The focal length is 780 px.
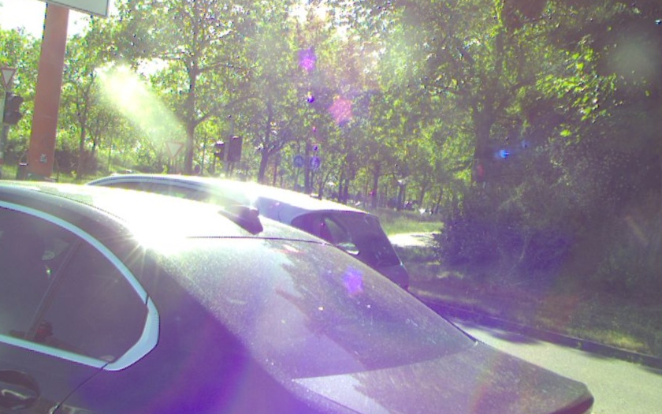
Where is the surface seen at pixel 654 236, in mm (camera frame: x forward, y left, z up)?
(14276, -5877, -528)

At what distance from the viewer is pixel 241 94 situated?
32.6m

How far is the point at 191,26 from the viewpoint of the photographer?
33431mm

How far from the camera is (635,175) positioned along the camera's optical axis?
16.9m

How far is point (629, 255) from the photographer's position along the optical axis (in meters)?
14.3

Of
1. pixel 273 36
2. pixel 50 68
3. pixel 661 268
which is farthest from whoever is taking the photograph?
pixel 50 68

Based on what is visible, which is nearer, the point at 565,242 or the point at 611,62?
the point at 611,62

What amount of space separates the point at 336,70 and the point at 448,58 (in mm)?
6084

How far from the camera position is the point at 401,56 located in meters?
34.3

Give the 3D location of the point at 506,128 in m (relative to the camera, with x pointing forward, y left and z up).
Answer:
(34.95, -7.82, 3.40)

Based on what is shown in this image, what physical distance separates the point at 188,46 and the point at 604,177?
20.3 metres

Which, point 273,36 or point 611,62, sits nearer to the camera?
point 611,62

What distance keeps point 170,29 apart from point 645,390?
2815cm

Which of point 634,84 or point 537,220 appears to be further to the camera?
point 537,220

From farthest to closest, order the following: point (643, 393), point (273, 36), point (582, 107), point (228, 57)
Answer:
point (228, 57)
point (273, 36)
point (582, 107)
point (643, 393)

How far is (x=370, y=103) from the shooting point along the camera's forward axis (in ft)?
97.9

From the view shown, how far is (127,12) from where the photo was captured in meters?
33.7

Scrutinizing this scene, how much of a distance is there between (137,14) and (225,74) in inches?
191

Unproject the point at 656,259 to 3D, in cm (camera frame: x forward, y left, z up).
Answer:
(1395, -579, -89)

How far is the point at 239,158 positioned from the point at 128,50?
13.6 meters

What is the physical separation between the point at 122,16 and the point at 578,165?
24.2 meters

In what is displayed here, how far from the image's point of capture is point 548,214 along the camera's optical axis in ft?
52.1

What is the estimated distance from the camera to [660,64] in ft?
38.5
